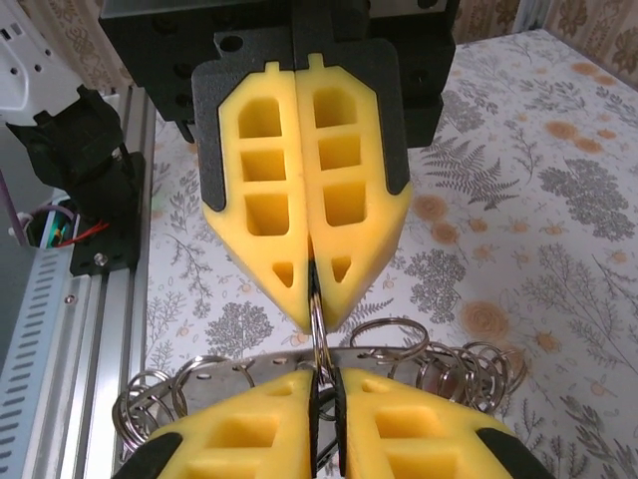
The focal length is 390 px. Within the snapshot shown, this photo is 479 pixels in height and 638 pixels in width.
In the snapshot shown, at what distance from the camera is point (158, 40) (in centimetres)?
10.9

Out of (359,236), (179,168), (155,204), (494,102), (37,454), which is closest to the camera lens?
(359,236)

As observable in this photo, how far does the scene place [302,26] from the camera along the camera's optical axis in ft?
0.326

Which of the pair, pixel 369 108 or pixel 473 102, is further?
pixel 473 102

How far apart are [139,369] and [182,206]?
20.5 cm

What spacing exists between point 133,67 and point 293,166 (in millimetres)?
64

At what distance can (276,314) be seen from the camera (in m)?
0.375

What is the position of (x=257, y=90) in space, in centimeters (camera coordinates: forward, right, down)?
(9.7, -1.6, -3.7)

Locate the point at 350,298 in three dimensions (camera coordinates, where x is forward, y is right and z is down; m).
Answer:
(0.094, 0.007, 0.014)

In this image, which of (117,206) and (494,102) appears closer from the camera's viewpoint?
(117,206)

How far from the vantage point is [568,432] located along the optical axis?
29.2 cm

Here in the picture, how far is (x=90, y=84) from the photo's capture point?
2.187ft

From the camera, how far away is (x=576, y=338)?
338 mm

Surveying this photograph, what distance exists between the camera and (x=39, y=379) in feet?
1.144

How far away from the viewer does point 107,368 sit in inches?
13.87

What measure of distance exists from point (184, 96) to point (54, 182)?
0.343 metres

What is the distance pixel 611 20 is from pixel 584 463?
68.3 cm
